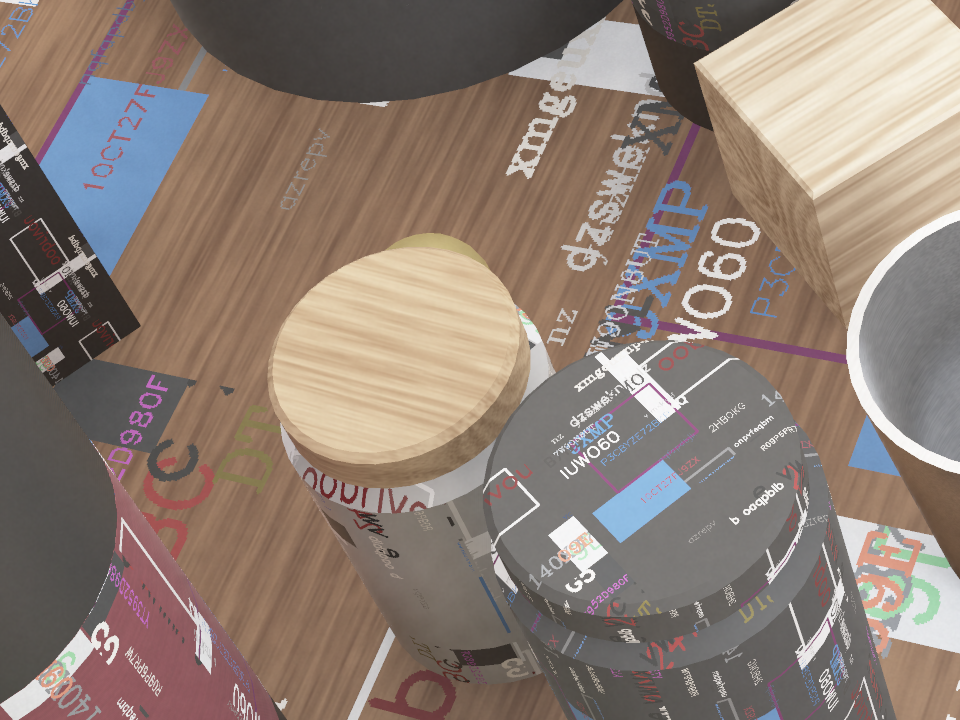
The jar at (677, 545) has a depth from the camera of 53.3 centimeters.
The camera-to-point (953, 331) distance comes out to 66.4 centimeters.
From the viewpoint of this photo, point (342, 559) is 73.9 centimeters away.
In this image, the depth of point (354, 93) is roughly 83.4 centimeters.
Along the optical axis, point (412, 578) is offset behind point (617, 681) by 10.5 centimeters.
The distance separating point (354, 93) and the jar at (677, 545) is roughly 33.6 centimeters.
